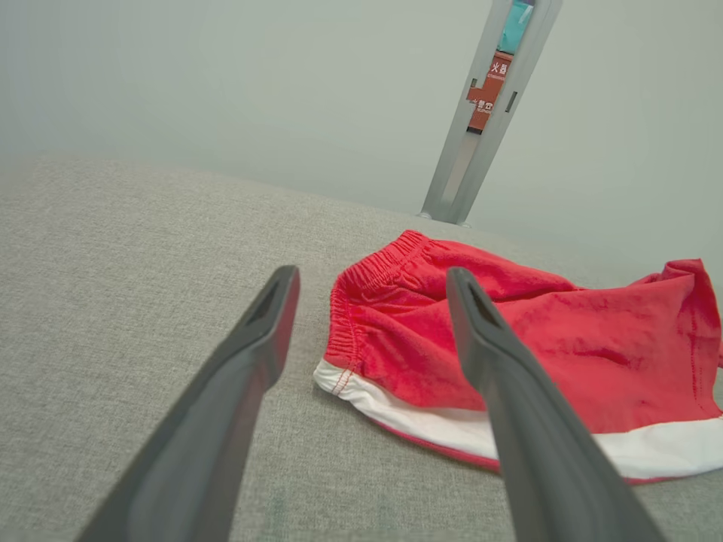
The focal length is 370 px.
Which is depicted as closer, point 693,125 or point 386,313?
point 386,313

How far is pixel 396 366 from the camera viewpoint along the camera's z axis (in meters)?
0.203

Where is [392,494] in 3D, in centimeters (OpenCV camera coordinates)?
(1.5, 10.6, 17.5)

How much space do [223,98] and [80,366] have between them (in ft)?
1.846

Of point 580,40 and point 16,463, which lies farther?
point 580,40

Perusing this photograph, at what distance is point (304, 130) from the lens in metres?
0.653

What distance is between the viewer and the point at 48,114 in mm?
626

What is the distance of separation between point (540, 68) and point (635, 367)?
0.535 meters

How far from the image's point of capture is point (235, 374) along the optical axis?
0.234ft

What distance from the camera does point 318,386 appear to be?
20.9 centimetres

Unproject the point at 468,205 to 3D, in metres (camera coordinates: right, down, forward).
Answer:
(0.217, -0.133, 0.737)

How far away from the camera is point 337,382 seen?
192 millimetres

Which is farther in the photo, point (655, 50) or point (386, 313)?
point (655, 50)

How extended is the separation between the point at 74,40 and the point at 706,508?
3.001ft

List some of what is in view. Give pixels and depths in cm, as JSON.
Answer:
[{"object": "red sign", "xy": [492, 82], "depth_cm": 60.9}]

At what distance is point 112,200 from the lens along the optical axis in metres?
0.315

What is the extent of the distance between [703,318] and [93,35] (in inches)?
33.52

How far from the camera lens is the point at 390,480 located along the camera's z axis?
179mm
